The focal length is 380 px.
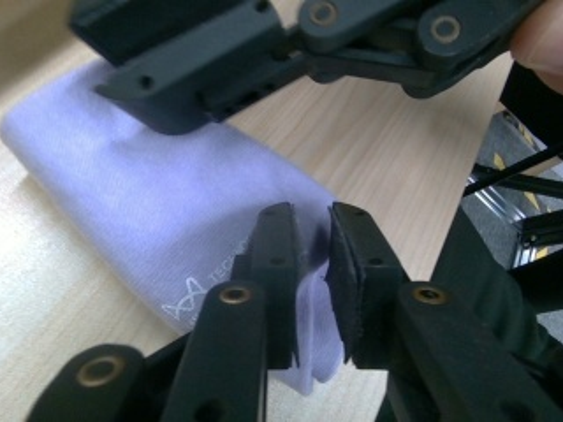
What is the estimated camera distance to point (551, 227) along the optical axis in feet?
3.718

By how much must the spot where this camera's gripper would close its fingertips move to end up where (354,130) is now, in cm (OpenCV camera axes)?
(2.5, -4.3, 5.6)

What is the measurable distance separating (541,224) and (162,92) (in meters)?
1.369

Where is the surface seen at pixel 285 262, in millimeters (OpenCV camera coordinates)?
(1, 10, 70)

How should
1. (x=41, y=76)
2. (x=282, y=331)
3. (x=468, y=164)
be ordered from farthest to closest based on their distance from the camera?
1. (x=468, y=164)
2. (x=41, y=76)
3. (x=282, y=331)

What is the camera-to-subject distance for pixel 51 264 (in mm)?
104

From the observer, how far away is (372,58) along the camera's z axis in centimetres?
8.0

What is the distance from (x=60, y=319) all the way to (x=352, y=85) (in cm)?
14.8

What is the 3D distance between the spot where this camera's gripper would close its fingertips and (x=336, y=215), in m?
0.021

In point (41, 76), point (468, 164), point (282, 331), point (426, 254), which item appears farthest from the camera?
point (468, 164)

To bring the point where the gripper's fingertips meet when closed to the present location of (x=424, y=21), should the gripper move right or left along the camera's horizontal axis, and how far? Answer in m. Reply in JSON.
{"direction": "right", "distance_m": 0.020}

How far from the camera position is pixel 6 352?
3.73 inches

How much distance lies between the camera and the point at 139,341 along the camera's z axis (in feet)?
0.358

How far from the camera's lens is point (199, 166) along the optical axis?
0.283ft

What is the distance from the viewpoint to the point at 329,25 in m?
0.076

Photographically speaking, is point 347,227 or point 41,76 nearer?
point 347,227

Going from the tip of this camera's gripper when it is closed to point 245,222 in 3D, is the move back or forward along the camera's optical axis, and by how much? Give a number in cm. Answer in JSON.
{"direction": "back", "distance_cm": 2.6}

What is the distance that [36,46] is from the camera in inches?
4.60

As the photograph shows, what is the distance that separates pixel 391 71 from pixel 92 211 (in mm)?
69

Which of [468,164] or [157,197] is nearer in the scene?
[157,197]

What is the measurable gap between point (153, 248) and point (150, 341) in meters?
0.045

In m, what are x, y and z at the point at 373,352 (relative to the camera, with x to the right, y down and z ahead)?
(0.018, 0.027, 0.073)

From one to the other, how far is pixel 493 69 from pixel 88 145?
0.243 meters

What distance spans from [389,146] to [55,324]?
0.147 meters

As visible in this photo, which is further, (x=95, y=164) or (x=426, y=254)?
(x=426, y=254)

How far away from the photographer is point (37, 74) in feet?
0.378

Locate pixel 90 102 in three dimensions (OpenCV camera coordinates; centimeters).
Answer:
(-4.0, -2.3, 7.9)
